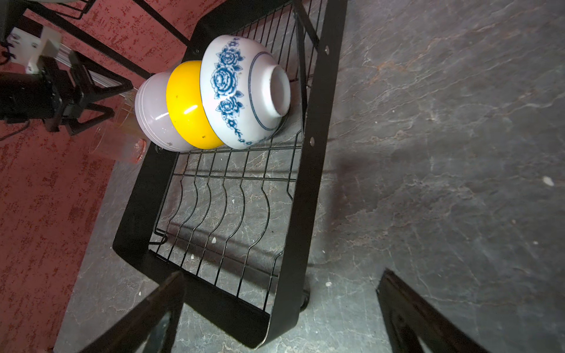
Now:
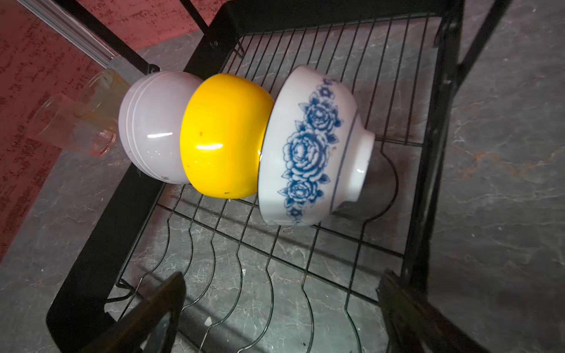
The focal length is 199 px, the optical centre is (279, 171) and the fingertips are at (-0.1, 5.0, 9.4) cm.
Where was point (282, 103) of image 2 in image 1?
[207, 56]
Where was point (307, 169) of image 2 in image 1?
[226, 89]
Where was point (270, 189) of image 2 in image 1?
[211, 109]
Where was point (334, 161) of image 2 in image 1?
[242, 81]
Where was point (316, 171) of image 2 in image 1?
[232, 89]
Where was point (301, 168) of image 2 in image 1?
[222, 89]
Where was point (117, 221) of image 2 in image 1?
[147, 185]
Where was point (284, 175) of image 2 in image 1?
[215, 97]
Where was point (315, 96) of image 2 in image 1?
[225, 47]
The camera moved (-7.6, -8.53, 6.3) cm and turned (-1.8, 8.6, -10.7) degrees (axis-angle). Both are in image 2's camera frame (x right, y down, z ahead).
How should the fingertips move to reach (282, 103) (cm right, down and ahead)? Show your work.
Match in image 1: (207, 56)
Lens distortion: small
With the camera's turn undone = (207, 56) rotated by (1.8, -8.6, 10.7) degrees = (195, 25)
Parallax in x = 195 - 282 = -87 px
Pixels from centre = 195 - 279 = -84 px
Depth = (focal length · move right - pixels from centre · move ahead) / parallax = (199 · (-7.6) - (-84) · 6.3) / (-87) = (-1512.4 - (-529.2)) / (-87) = -983.2 / (-87) = 11.3 cm
Right of the camera ≈ 0.2 cm
Down from the camera ≈ -3.6 cm
Offset = (right, down, depth) - fingertips = (0.2, -3.6, 11.3) - (-0.1, 5.0, 9.4) = (0.3, -8.6, 1.9) cm
Would closing now pinch that exact spot? no
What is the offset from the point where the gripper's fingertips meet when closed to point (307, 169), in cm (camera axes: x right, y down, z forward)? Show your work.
Match in image 1: (226, 89)
Lens distortion: small
With the camera's turn undone = (226, 89) rotated by (1.8, -8.6, 10.7) degrees = (210, 66)
Parallax in y = 66 - 169 = -103 px
Pixels from centre = 66 - 171 = -105 px
Depth = (focal length · move down - pixels from centre · move ahead) / parallax = (199 · (-8.53) - (-105) · 6.3) / (-103) = (-1697.47 - (-661.5)) / (-103) = -1035.97 / (-103) = 10.1 cm
Right of the camera = (x - centre x) · depth / focal length = (307 - 279) · 10.1 / 199 = 1.4 cm
Down from the camera = (y - centre y) · depth / focal length = (169 - 171) · 10.1 / 199 = -0.1 cm
Offset = (right, down, depth) - fingertips = (1.4, -0.1, 10.1) - (-0.1, 5.0, 9.4) = (1.5, -5.1, 0.7) cm
Would closing now pinch that exact spot? no
